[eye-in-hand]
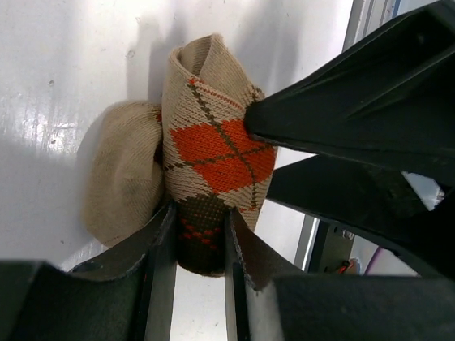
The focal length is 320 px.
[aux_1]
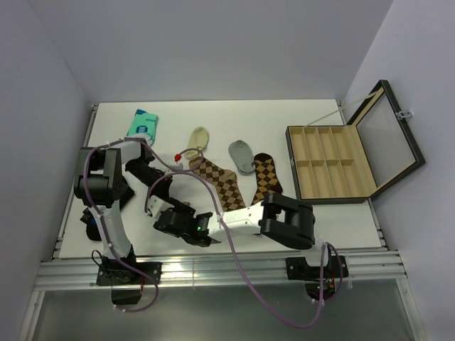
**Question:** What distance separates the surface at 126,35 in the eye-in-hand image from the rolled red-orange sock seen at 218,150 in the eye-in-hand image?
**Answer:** 0.063 m

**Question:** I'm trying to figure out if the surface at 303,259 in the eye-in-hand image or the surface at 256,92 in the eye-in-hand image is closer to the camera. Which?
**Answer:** The surface at 256,92 in the eye-in-hand image

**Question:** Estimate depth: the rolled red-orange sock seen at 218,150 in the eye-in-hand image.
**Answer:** 0.127 m

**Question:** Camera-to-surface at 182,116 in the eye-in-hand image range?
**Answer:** 0.125 m

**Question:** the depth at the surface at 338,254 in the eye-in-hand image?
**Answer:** 0.319 m

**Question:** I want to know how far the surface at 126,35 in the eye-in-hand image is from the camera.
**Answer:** 0.132 m

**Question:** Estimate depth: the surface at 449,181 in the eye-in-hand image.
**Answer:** 0.104 m

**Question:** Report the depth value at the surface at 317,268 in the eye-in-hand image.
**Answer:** 0.299 m

